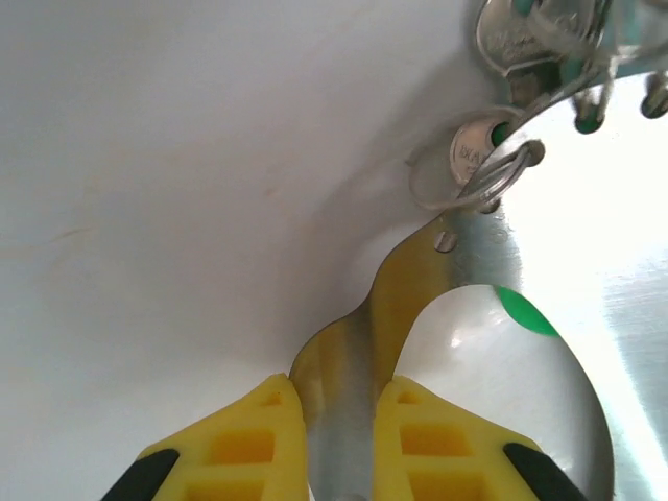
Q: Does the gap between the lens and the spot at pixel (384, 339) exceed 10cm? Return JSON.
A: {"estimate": false}
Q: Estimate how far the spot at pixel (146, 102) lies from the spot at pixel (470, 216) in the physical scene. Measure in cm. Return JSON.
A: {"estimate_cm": 7.2}
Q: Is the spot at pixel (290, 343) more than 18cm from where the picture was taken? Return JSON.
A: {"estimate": false}
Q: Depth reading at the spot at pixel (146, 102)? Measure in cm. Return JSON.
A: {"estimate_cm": 8.7}
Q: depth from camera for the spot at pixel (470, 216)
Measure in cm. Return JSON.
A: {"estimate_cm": 8.1}
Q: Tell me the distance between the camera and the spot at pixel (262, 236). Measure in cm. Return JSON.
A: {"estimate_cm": 9.5}
